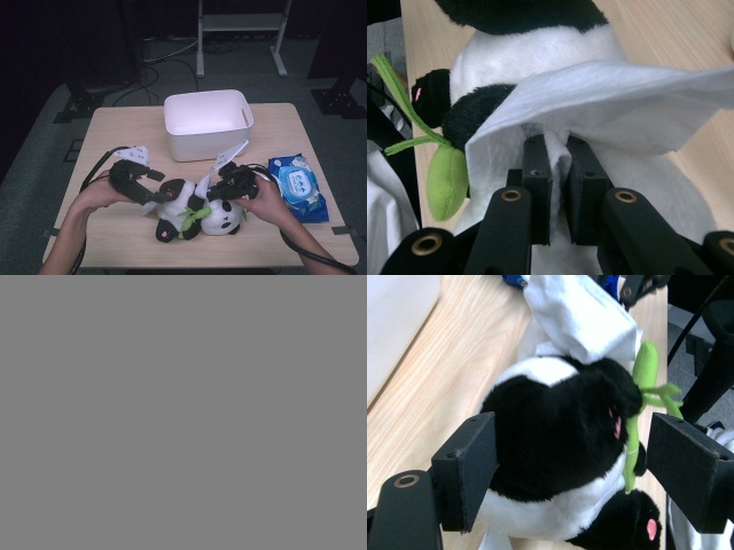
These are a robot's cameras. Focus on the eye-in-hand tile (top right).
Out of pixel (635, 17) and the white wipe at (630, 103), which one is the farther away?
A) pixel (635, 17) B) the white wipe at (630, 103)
A)
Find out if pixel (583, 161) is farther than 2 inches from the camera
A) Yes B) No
A)
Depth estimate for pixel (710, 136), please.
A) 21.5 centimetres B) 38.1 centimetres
A)
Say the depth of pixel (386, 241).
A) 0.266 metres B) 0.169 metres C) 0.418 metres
A)
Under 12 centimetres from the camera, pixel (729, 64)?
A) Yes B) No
B)
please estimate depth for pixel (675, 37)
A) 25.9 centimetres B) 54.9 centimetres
A)
